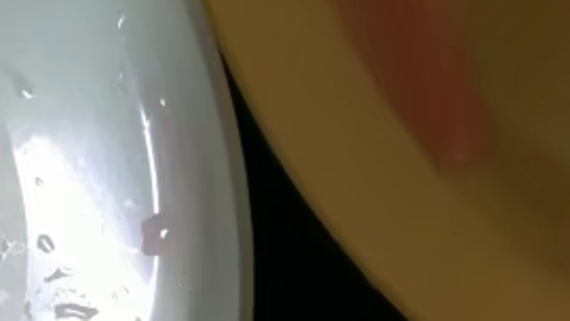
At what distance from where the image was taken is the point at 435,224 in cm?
9.2

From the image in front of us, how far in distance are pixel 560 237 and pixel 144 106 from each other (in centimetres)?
5.6

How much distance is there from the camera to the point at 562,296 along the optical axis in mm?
94

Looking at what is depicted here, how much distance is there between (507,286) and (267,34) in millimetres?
45

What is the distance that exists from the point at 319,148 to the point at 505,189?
2.4 cm

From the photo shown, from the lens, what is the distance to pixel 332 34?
86 mm

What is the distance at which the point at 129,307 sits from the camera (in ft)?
0.306

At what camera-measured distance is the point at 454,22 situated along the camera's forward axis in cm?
8.6

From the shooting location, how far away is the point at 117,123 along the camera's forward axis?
0.287 ft

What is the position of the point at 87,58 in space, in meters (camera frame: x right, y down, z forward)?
(-0.025, -0.013, 0.086)

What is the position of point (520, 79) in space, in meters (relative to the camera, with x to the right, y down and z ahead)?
(0.028, -0.010, 0.088)

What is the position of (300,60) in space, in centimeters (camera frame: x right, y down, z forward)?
(0.2, -1.2, 8.6)

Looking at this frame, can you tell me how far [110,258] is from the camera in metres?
0.092

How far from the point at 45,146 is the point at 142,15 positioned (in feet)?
0.073

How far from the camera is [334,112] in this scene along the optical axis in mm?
88

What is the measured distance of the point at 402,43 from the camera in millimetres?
87

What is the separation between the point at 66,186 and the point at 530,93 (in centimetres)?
6.1
